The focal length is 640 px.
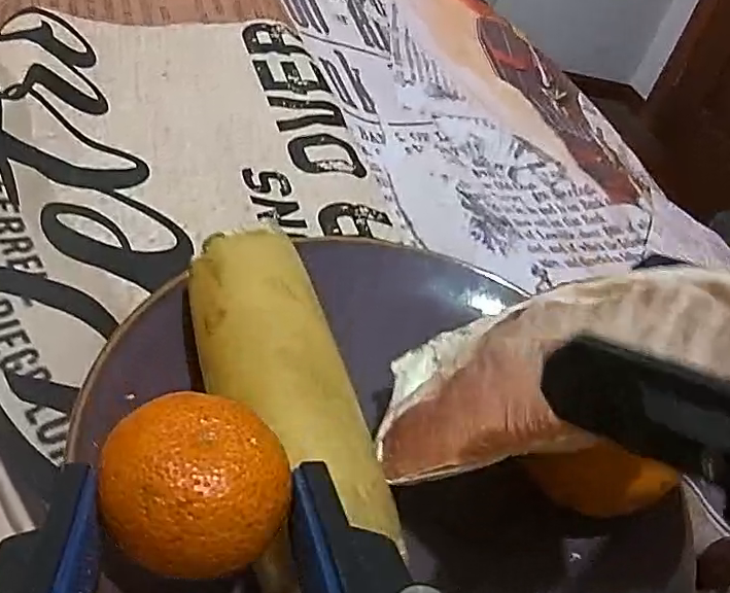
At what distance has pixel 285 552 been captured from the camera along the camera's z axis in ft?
0.407

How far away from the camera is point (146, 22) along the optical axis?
0.319m

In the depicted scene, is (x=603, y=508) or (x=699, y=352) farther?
(x=603, y=508)

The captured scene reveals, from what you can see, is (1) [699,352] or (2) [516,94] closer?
(1) [699,352]

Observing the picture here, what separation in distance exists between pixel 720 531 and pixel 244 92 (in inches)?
11.78

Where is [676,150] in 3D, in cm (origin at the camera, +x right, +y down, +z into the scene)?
(115.8, -51.6, 206.4)

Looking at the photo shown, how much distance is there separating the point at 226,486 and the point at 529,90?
0.465m

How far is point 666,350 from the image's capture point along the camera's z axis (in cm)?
11.8

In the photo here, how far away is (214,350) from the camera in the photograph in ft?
0.530

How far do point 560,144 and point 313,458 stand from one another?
0.326m

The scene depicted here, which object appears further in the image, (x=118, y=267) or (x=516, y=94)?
(x=516, y=94)

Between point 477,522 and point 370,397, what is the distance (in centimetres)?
5.2

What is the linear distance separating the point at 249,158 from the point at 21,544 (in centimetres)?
22.5

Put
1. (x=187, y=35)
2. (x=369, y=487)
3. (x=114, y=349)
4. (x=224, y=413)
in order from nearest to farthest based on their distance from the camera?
(x=224, y=413)
(x=369, y=487)
(x=114, y=349)
(x=187, y=35)

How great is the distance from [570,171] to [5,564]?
1.206 feet

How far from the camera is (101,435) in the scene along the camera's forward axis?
14.8 centimetres

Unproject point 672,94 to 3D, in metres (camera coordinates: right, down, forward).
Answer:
(1.156, -0.714, 2.032)

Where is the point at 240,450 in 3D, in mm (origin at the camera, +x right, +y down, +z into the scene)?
(-22, 28, 110)

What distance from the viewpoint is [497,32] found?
52.6 cm

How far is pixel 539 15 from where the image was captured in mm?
1793

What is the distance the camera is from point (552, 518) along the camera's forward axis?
0.622 ft

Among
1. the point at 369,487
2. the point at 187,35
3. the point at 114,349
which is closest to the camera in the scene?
the point at 369,487

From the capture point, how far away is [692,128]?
1990 millimetres
